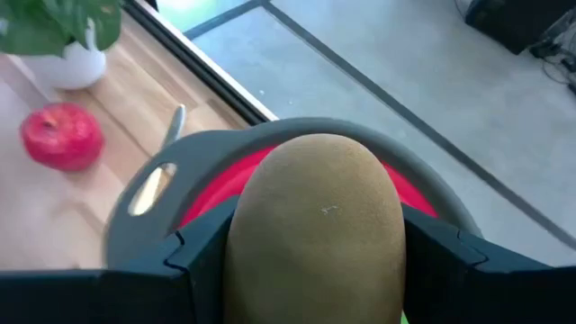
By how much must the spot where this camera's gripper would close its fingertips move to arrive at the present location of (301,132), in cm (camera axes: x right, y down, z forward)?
(-0.1, -3.7, 8.9)

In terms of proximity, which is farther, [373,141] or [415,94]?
[415,94]

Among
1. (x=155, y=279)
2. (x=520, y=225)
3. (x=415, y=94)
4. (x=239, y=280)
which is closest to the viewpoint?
(x=155, y=279)

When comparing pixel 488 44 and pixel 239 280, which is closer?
pixel 239 280

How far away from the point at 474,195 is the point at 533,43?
1.359m

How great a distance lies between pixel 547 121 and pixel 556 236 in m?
0.808

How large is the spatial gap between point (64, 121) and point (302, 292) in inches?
14.42

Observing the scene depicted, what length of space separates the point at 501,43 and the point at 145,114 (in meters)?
2.591

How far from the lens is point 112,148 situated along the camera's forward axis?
391 millimetres

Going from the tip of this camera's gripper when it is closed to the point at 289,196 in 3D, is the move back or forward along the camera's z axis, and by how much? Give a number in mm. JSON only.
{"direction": "back", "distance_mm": 34}

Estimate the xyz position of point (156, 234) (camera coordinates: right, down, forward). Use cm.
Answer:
(-6.6, 3.8, 14.8)

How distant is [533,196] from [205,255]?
2034mm

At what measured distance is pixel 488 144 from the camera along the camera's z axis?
1.695 meters

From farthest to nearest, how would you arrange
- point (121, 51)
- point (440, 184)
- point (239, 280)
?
point (121, 51) → point (440, 184) → point (239, 280)

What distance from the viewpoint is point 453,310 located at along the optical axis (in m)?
0.064

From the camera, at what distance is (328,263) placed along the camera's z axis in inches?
2.75

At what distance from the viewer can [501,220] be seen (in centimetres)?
147.2

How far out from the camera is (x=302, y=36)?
1.861 meters

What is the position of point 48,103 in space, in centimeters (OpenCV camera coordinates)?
(-33.1, -7.9, 40.4)

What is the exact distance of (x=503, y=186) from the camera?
1.571 metres

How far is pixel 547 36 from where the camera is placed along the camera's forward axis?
2.090 meters

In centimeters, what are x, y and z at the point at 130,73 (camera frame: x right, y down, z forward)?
(-24.1, -13.3, 45.1)

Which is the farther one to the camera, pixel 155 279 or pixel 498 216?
pixel 498 216

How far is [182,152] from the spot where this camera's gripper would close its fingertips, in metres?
0.097

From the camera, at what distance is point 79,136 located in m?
0.329

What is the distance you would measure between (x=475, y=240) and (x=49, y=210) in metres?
0.426

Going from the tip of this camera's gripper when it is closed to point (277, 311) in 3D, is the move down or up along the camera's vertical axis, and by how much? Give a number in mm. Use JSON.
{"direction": "down", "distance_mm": 18}
